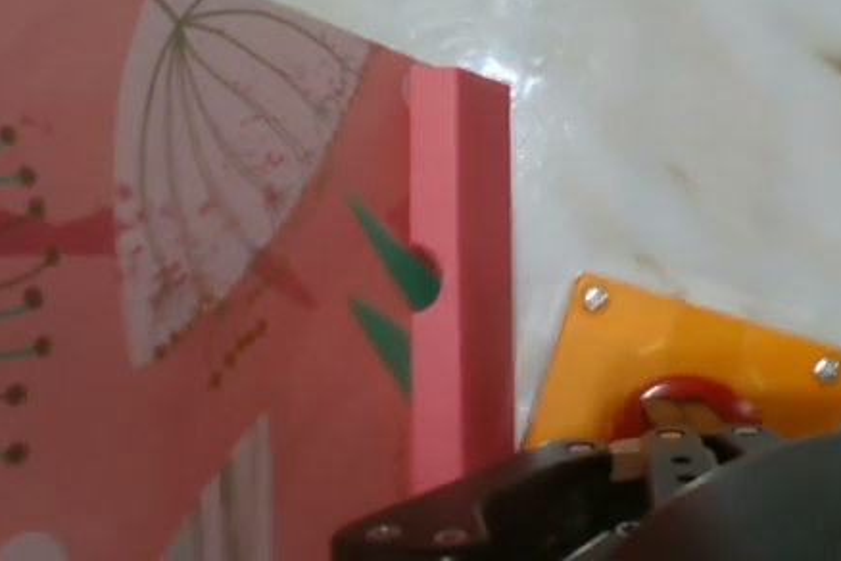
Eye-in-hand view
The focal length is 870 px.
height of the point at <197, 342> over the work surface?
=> About 105 mm
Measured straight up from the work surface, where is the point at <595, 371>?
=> About 65 mm
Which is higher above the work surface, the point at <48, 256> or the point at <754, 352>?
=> The point at <48, 256>
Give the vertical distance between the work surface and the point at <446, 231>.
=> About 27 mm
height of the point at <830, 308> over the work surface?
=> About 0 mm
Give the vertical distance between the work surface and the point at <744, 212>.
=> About 0 mm
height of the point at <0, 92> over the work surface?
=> About 146 mm
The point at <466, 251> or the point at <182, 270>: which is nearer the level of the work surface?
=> The point at <466, 251>
